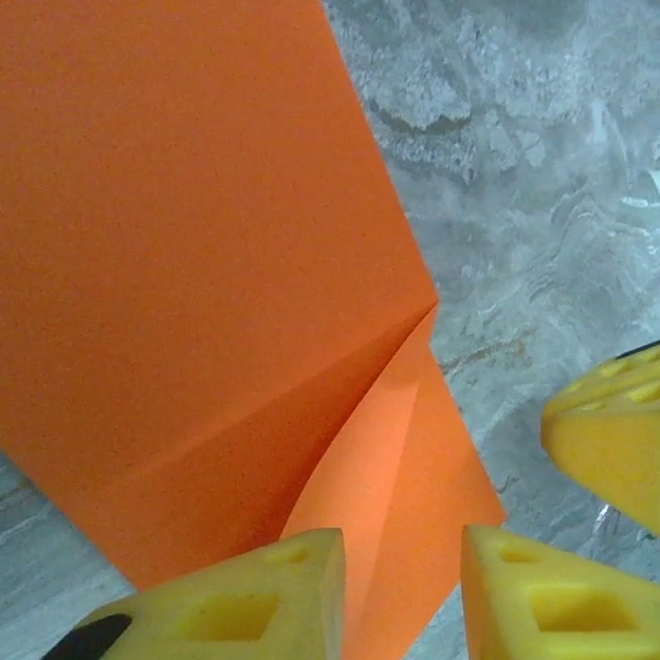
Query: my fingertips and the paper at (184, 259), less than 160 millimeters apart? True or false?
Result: True.
